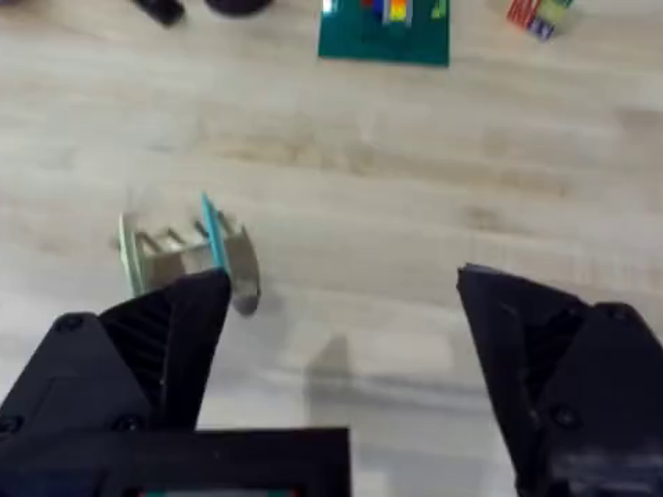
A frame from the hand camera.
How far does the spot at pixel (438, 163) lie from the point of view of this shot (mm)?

Around 577 mm

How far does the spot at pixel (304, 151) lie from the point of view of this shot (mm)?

Around 578 mm

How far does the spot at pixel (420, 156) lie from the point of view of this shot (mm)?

Around 578 mm

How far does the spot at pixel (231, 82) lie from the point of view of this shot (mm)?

Around 601 mm

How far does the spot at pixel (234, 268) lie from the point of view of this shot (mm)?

Around 535 mm

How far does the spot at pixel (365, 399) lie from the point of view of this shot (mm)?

Around 509 mm

